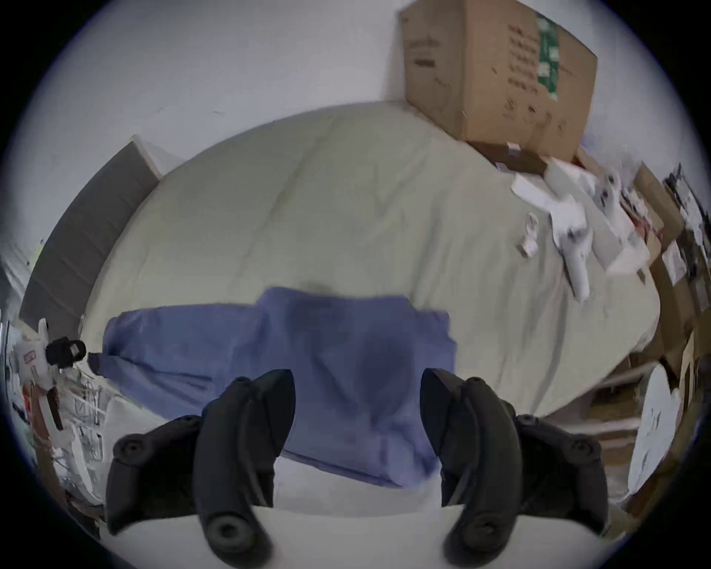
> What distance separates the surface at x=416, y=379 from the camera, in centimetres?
That's 18.1 cm.
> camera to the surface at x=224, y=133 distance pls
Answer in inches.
Estimated at 30.5 in.
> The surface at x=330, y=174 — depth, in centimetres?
It's about 37.9 cm away.
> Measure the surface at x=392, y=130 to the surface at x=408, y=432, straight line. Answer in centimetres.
approx 66.1 cm
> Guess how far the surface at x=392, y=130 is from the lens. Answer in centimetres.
Around 48.7 cm.
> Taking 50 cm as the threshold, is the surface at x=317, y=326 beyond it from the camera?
No
